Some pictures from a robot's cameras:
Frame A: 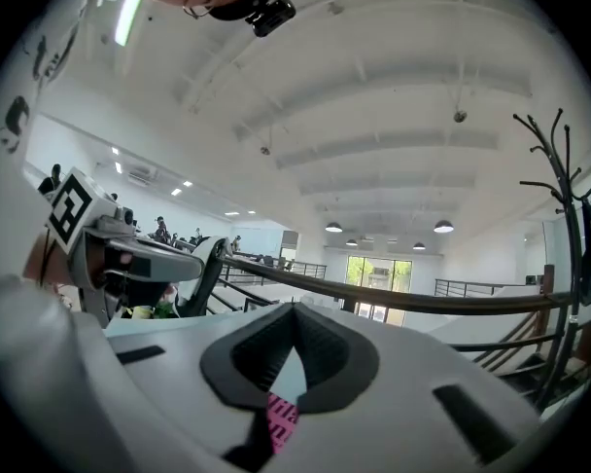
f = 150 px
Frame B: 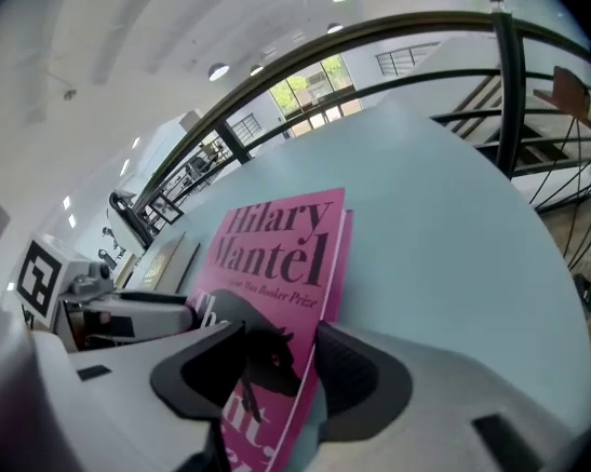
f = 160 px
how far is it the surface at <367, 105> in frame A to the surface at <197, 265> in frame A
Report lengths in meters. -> 3.22 metres
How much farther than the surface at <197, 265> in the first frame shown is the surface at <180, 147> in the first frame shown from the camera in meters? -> 1.91 metres
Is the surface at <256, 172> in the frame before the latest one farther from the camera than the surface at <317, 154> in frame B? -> Yes
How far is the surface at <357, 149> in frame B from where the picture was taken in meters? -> 0.30 metres
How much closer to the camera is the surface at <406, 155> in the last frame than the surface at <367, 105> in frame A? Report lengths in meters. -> 1.66 metres
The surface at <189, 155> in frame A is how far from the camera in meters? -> 2.23 metres
